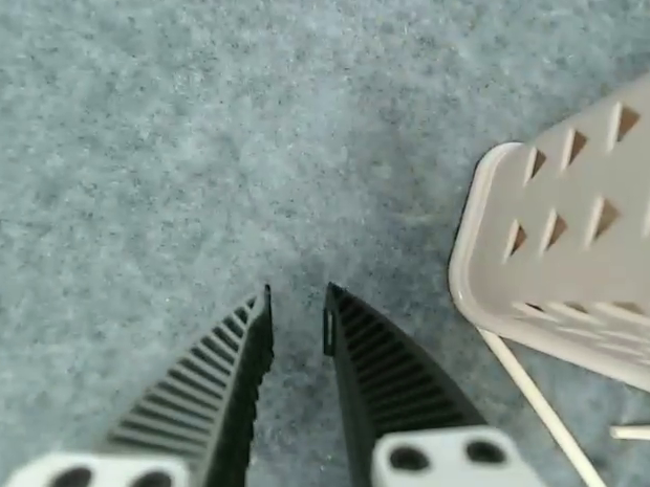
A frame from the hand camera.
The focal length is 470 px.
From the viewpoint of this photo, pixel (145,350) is 13.9 centimetres away.
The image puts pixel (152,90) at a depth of 14.7 centimetres.
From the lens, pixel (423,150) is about 16.1 centimetres away.
